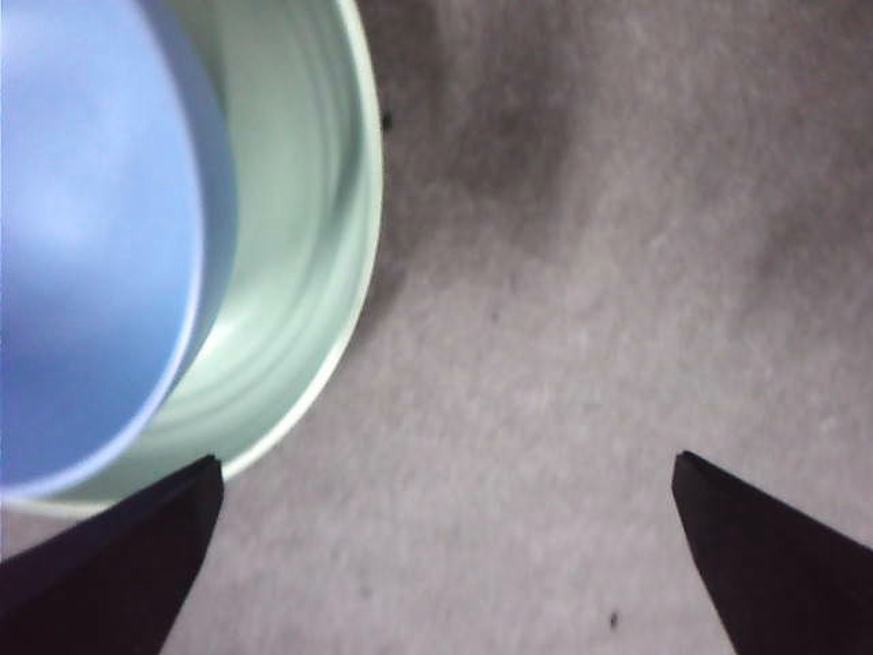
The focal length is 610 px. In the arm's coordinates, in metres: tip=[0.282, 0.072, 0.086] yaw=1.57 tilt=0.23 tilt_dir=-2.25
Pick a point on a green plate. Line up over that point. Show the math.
Green plate: pixel (289, 67)
Where the gripper would land: (486, 379)
Gap right in the image ~ -0.054 m
Gap up in the image ~ 0.086 m
Image right, in the arm's axes = (cos(yaw), sin(yaw)) = (cos(1.57), sin(1.57)) = (0.001, 1.000)
Image up, in the arm's axes = (-sin(yaw), cos(yaw)) = (-1.000, 0.001)
Move = gap right * image right + gap up * image up = -0.054 * (0.001, 1.000) + 0.086 * (-1.000, 0.001) = (-0.086, -0.054) m
Target = tip + move = (0.282, 0.072) + (-0.086, -0.054) = (0.196, 0.018) m
Distance to move = sqrt((-0.086)**2 + (-0.054)**2) = 0.102 m
Lined up before moving (within 0.02 m)? 0.102 >= 0.02, so no
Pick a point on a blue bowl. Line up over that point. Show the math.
Blue bowl: pixel (119, 191)
Where the gripper would land: (486, 379)
Gap right in the image ~ -0.104 m
Gap up in the image ~ 0.053 m
Image right, in the arm's axes = (cos(yaw), sin(yaw)) = (cos(1.57), sin(1.57)) = (0.001, 1.000)
Image up, in the arm's axes = (-sin(yaw), cos(yaw)) = (-1.000, 0.001)
Move = gap right * image right + gap up * image up = -0.104 * (0.001, 1.000) + 0.053 * (-1.000, 0.001) = (-0.053, -0.104) m
Target = tip + move = (0.282, 0.072) + (-0.053, -0.104) = (0.229, -0.032) m
Distance to move = sqrt((-0.053)**2 + (-0.104)**2) = 0.117 m
Lined up before moving (within 0.02 m)? 0.117 >= 0.02, so no
